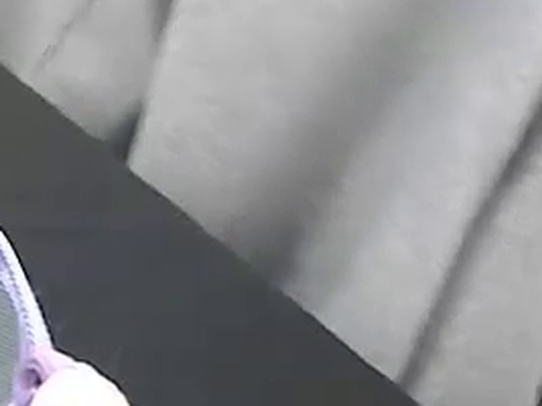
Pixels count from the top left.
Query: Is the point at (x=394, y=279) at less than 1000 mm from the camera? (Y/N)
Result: Y
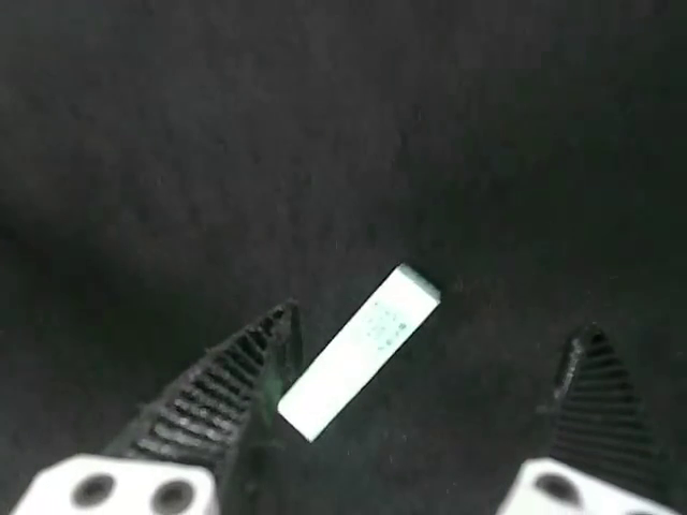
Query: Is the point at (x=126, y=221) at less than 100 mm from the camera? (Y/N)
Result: N
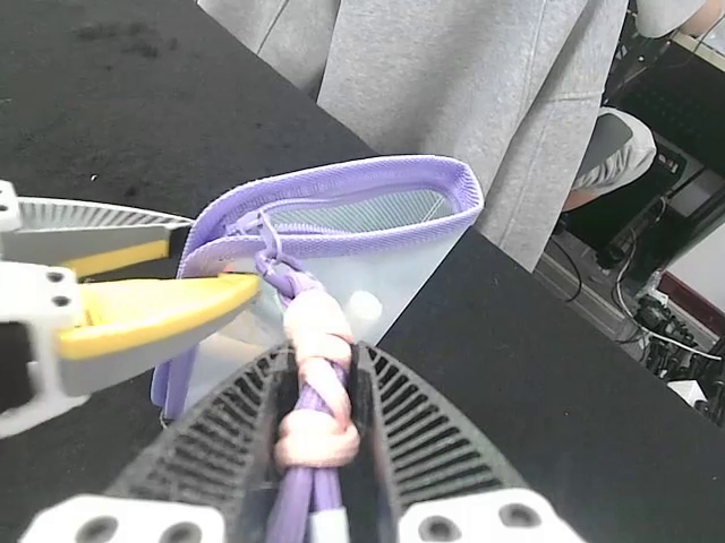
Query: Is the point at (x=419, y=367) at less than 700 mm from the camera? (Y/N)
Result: Y
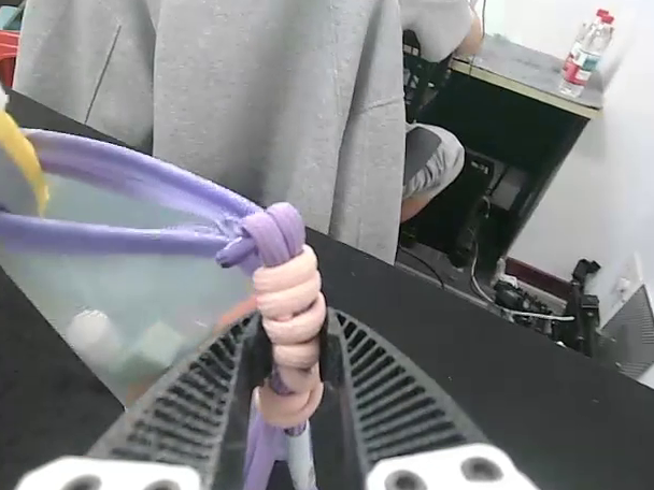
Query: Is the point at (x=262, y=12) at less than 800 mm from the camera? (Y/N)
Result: Y
